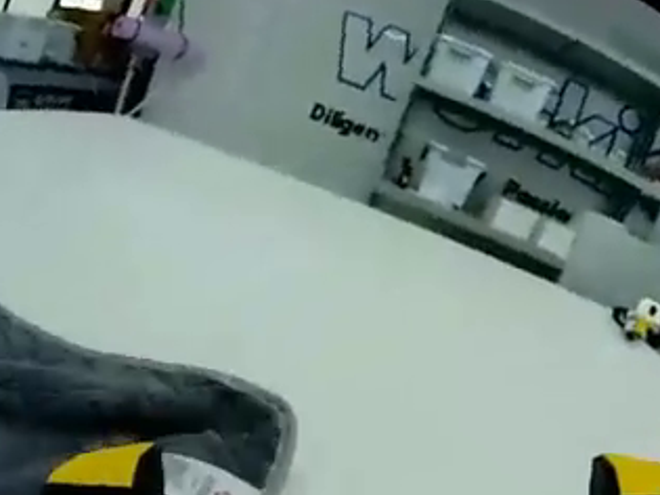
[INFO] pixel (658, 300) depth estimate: 124.2 cm
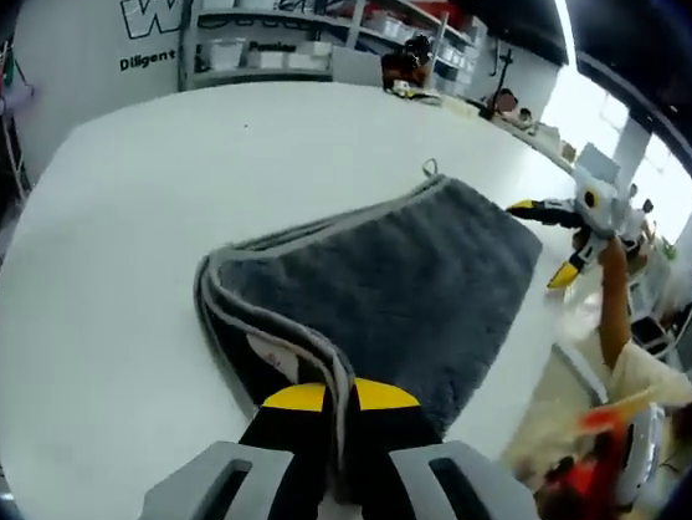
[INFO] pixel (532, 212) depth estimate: 32.8 cm
